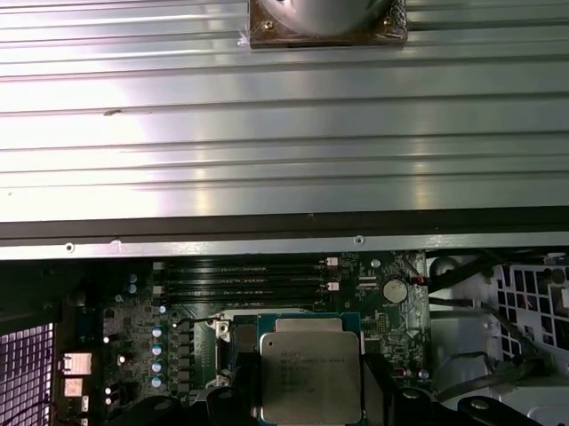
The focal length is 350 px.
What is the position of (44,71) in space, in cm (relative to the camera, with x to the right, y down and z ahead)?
(-25.2, -15.6, 36.9)

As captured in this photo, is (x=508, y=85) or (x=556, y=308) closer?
(x=556, y=308)

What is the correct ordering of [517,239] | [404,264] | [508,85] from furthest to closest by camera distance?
[508,85], [404,264], [517,239]

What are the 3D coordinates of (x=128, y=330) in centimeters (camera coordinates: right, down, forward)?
(-13.7, 10.0, 30.9)

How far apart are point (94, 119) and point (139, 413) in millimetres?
342

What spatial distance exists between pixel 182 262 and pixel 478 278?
0.882 feet

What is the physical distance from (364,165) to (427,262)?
109mm

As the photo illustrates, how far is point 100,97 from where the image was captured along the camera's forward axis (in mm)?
362

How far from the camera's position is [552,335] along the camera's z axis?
24.2cm

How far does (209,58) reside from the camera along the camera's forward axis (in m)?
0.359

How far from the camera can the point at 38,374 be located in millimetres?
259

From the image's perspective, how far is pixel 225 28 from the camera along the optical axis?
0.361 m

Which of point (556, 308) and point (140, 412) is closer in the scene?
point (140, 412)

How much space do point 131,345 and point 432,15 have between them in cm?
43.2

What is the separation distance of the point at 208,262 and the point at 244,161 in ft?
0.347

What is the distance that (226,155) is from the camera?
35.0cm

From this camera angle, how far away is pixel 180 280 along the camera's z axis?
31.1 centimetres

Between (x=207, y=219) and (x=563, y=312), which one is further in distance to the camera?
(x=563, y=312)

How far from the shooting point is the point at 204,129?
35.3 cm

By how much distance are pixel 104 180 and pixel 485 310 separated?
38.4 centimetres

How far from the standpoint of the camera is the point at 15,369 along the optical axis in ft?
0.779

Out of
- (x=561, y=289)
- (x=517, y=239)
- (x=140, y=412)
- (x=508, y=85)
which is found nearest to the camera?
(x=140, y=412)

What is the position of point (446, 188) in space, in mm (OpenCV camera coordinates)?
(158, -29, 339)
